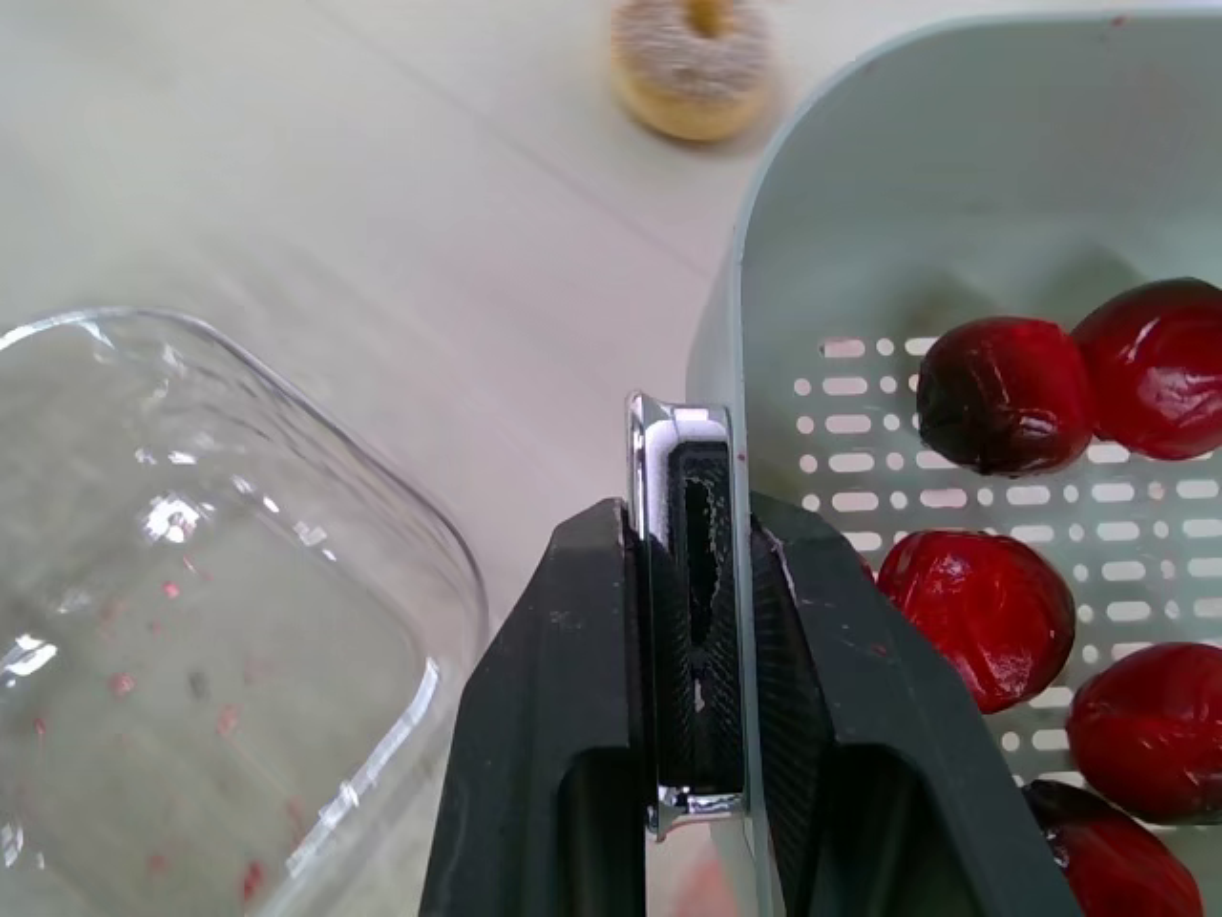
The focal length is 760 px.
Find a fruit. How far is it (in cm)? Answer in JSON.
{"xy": [1003, 386], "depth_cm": 11.6}
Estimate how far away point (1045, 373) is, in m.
0.116
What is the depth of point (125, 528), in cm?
24.0
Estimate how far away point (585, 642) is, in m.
0.065
